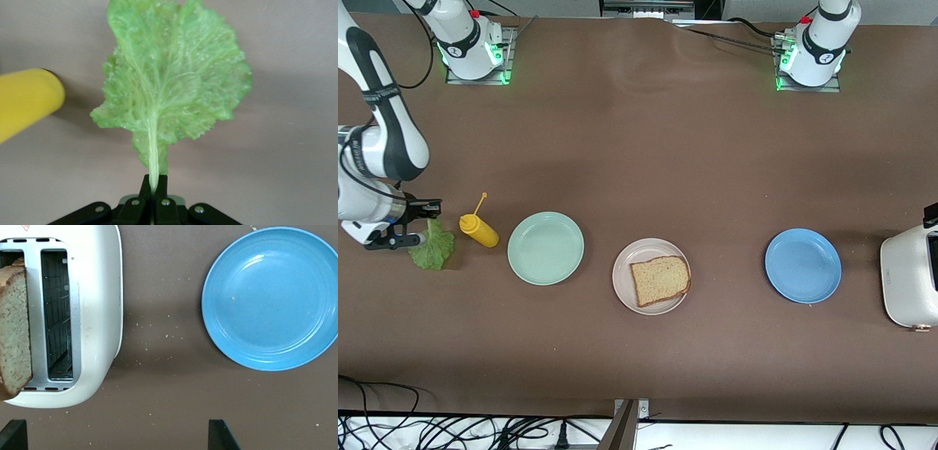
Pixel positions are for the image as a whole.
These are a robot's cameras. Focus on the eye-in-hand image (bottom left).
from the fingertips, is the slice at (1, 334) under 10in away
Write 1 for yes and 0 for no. 1
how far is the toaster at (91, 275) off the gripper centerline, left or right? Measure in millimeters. left 34mm
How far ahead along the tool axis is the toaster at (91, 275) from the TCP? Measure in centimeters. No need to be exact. 13cm
